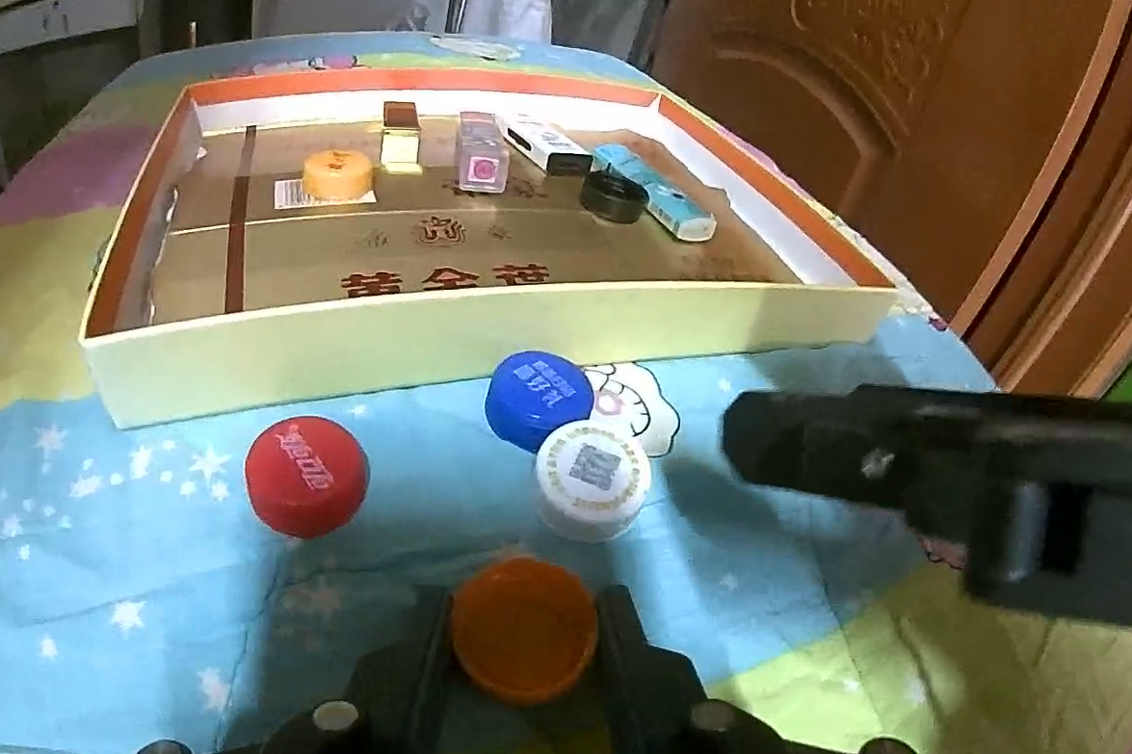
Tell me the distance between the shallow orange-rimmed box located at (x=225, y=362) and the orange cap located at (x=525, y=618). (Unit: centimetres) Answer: 9.7
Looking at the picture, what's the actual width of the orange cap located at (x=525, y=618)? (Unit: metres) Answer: 0.029
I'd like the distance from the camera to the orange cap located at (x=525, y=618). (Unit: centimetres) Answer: 11.6
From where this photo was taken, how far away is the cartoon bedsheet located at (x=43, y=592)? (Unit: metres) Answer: 0.103
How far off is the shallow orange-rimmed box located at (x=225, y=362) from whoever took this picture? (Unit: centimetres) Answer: 13.6
